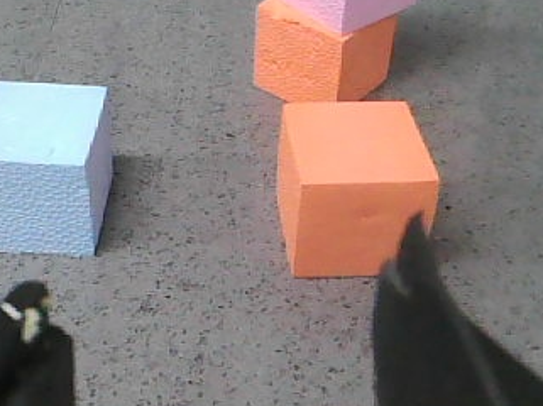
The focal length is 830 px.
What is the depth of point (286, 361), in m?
0.359
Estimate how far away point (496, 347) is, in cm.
9.1
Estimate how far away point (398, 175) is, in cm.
36.6
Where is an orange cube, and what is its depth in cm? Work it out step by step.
Position in the image: (357, 173)
Edges: (358, 102), (358, 274)
Size in the image = 274 - 102 = 172 px
True size ≈ 8.2 cm
Distance from the camera = focal length × true size / size in the image = 830 × 8.2 / 172 = 39.6 cm
